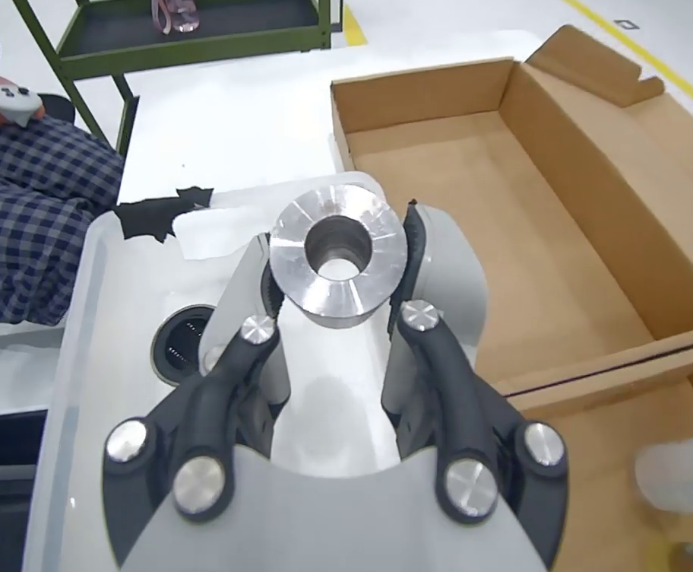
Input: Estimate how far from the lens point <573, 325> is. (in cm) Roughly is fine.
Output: Looks like 29 centimeters.
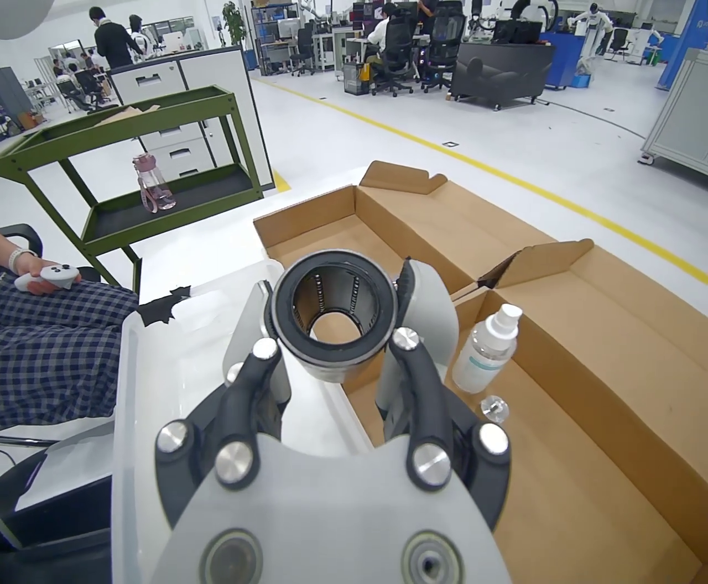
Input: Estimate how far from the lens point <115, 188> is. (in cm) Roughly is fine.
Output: Looks like 240 centimeters.
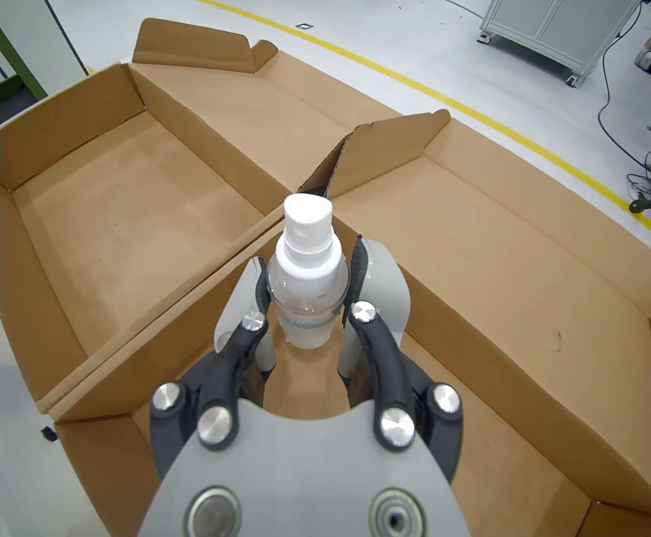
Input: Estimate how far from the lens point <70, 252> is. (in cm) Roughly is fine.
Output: Looks like 24 centimeters.
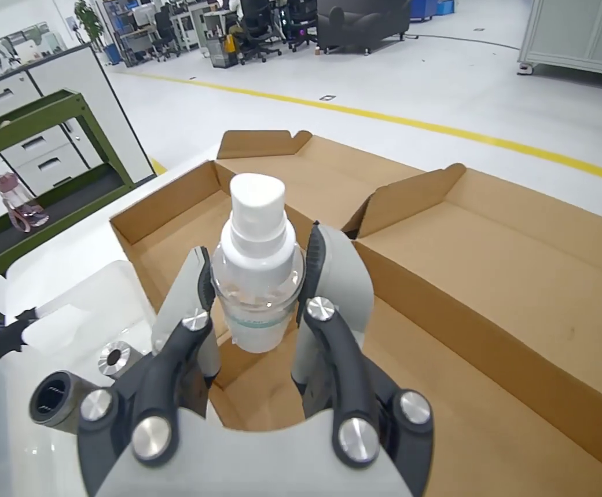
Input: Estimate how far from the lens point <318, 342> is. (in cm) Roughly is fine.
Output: Looks like 9 centimeters.
